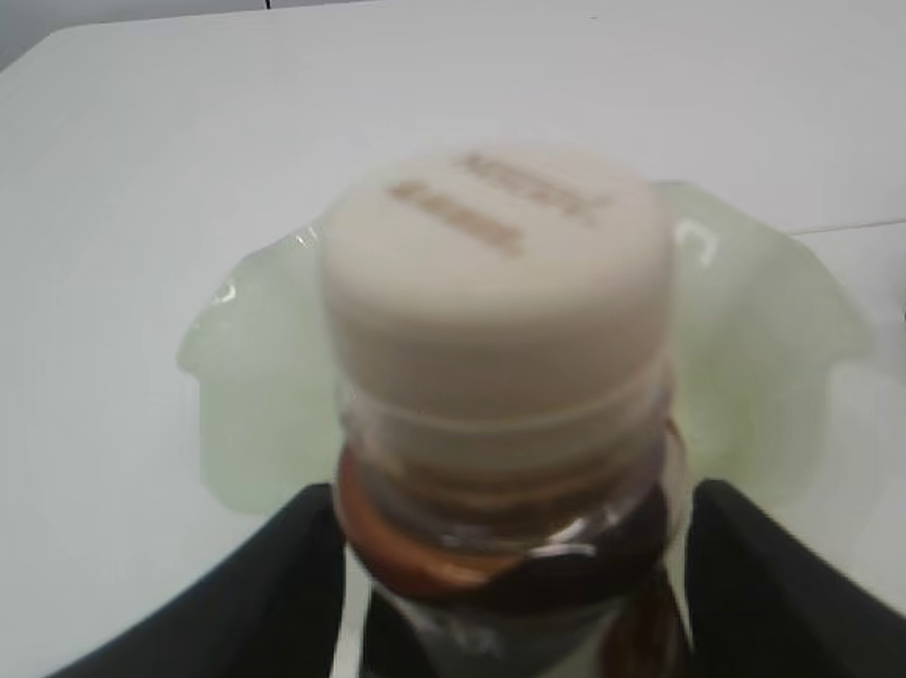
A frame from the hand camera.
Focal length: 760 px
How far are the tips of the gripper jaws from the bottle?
My estimate: 7 cm.
